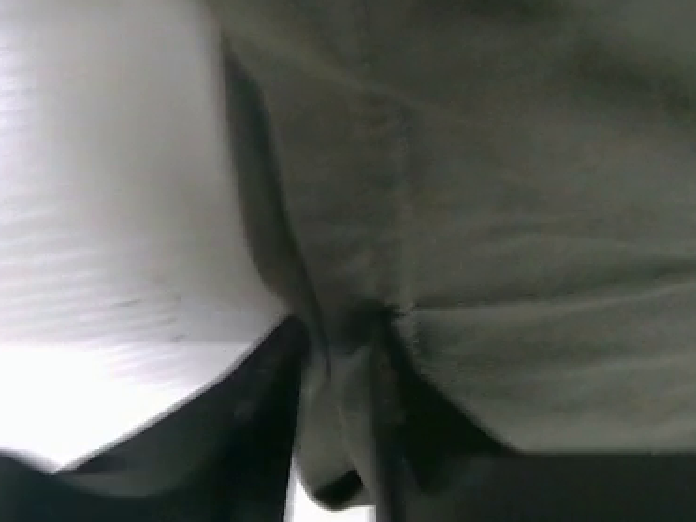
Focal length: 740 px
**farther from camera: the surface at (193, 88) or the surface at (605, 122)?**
The surface at (605, 122).

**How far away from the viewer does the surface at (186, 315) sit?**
About 0.139 metres.

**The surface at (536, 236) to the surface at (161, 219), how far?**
About 0.072 metres.

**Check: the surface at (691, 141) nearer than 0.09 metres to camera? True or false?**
False.

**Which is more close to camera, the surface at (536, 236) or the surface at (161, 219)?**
The surface at (161, 219).

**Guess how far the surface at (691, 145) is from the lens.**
About 0.136 metres.

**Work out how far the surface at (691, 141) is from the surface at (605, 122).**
About 0.021 metres.

